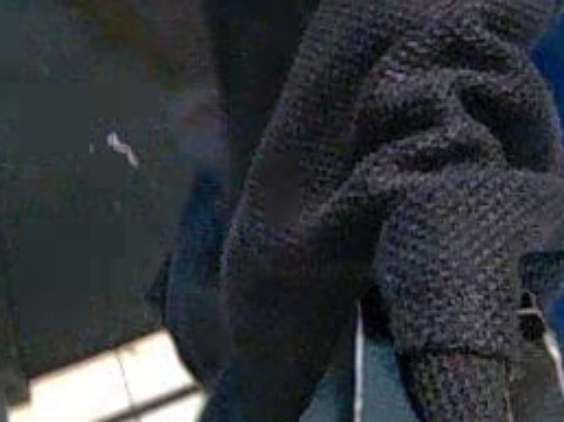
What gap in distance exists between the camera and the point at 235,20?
159 millimetres

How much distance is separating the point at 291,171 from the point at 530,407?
0.05 meters

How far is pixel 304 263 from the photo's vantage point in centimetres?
10.3

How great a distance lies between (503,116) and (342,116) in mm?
20

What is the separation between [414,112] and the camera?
9.3 centimetres

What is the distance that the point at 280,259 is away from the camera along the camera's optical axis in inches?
4.21

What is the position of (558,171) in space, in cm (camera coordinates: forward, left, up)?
(10.0, -3.2, 0.5)

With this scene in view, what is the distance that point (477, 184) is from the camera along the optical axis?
0.09 m

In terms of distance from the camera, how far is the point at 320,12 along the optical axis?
0.12m

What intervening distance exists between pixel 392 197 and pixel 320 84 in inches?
1.01

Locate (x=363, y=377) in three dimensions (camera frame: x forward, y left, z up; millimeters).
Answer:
(77, -7, -14)

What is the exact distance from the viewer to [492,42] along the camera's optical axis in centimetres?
9.7

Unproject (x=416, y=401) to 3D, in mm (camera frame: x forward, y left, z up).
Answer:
(74, -11, -16)

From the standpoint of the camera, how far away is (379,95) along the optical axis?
97 millimetres

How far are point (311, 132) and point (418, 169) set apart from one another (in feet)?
0.07

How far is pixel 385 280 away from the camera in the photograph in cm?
8.2
